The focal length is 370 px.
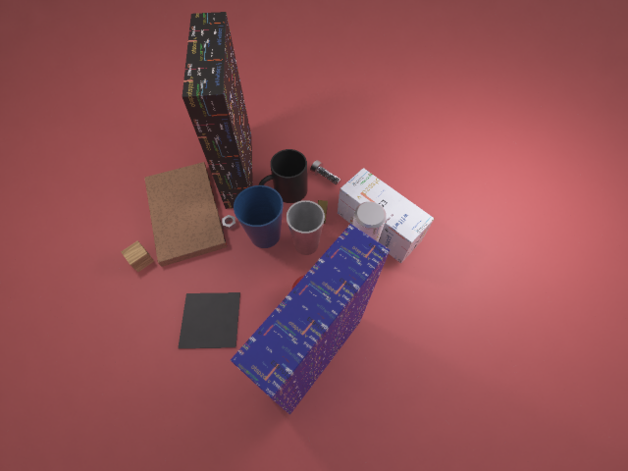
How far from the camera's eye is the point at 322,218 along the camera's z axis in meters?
0.65

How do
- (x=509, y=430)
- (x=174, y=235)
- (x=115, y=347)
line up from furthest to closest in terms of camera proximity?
1. (x=174, y=235)
2. (x=115, y=347)
3. (x=509, y=430)

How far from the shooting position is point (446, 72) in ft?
3.23

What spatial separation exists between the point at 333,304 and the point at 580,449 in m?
0.51

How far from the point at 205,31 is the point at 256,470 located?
68.6 centimetres

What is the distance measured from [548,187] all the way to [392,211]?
0.40m

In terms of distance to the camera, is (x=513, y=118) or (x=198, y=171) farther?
(x=513, y=118)

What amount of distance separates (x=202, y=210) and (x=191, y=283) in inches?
5.94

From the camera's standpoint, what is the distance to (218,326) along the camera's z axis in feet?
2.14

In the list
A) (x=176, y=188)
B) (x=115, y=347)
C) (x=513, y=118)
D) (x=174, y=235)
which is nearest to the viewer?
(x=115, y=347)

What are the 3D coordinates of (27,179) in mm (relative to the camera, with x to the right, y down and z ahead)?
(-633, -125, 810)

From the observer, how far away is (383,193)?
68.5cm

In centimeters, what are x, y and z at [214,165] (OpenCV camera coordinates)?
(-17.7, -12.4, 65.0)

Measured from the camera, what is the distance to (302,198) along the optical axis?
78.5 cm

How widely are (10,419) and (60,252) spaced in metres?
0.29

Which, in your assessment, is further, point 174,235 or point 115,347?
point 174,235

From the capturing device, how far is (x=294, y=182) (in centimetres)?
71.9

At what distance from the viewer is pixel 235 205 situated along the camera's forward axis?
65.2cm

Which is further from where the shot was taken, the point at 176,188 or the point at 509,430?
the point at 176,188

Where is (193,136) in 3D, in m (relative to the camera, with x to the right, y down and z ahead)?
(-0.286, -0.234, 0.871)

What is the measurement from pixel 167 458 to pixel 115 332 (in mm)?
231

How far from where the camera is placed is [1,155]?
842 millimetres

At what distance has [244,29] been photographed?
107.0cm
